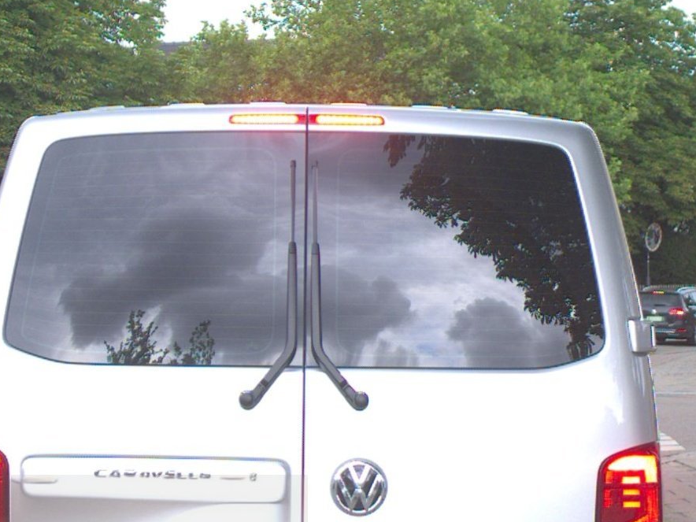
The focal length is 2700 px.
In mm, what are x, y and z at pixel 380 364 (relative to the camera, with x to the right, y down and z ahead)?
(78, 245, 6375)

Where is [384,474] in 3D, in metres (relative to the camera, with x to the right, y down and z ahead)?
(0.09, 0.50, 6.38)

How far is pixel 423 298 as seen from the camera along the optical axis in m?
6.46

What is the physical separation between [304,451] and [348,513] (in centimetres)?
21

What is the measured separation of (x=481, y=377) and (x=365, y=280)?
1.17 ft

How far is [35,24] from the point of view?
50.8 meters

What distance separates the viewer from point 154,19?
53090mm

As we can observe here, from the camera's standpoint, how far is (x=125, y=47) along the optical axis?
5272 centimetres

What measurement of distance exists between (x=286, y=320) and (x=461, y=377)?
436 mm

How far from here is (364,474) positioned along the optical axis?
639 cm

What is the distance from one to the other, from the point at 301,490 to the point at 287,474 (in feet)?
0.25

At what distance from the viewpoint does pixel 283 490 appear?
6375 mm

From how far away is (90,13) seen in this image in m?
51.4

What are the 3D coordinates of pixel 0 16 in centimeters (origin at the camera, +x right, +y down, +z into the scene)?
(-646, -452, 5007)

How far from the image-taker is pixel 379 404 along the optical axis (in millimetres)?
6346

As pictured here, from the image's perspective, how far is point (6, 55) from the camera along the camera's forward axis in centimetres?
5004
